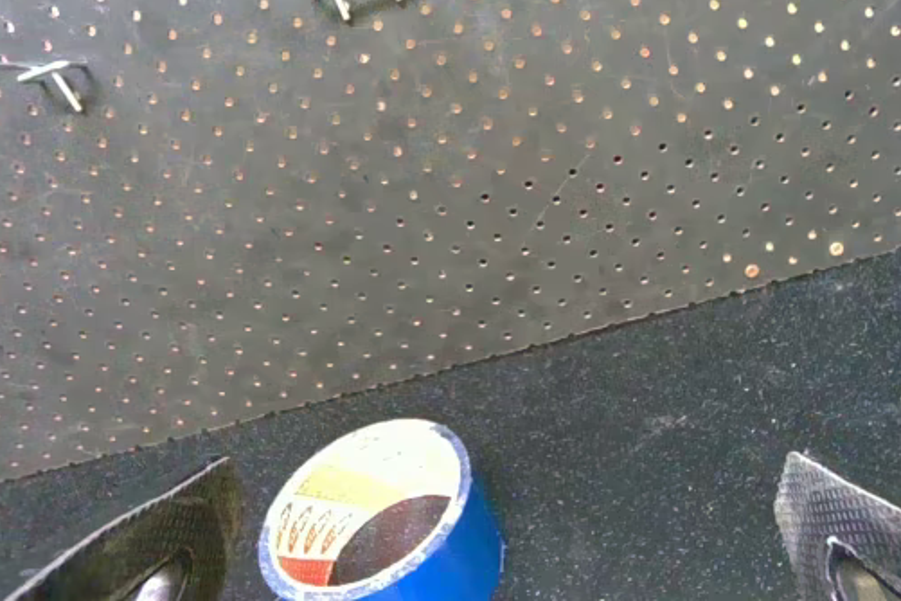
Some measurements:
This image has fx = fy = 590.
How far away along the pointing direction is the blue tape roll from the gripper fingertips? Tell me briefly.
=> Still 7cm.
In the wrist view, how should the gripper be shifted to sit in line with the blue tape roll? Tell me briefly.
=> Move the gripper 2cm left and 12cm down.
